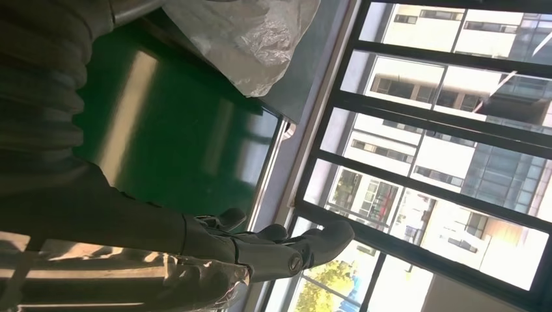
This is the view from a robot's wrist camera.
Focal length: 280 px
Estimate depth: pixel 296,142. 2.32 metres.
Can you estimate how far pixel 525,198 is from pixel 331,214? 1.46 metres.
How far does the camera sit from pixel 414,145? 2.48 metres.
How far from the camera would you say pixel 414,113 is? 2.46 metres.
